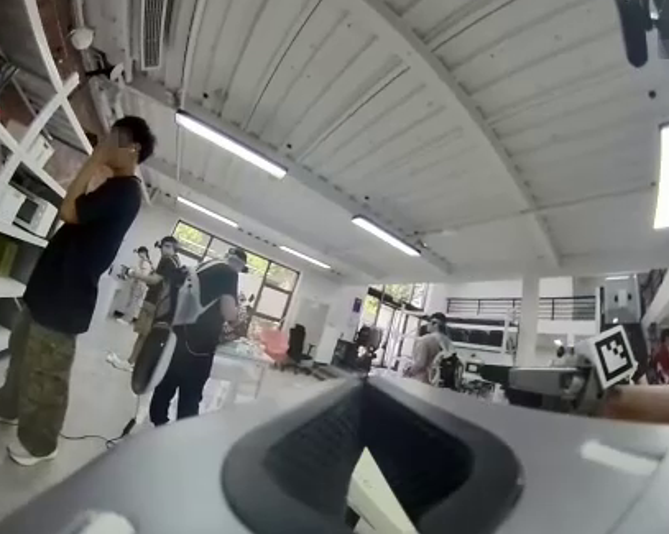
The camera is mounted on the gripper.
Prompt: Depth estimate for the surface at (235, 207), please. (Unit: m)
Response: 4.13

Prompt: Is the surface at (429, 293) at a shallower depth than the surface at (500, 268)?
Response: nope

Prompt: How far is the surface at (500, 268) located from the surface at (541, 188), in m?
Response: 1.96

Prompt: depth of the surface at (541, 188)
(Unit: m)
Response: 1.87

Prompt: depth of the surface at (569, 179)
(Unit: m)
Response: 1.62

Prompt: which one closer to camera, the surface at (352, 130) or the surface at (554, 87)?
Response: surface at (554, 87)

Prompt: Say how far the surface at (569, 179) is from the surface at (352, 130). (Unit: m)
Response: 2.09

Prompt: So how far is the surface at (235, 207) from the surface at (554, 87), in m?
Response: 4.42

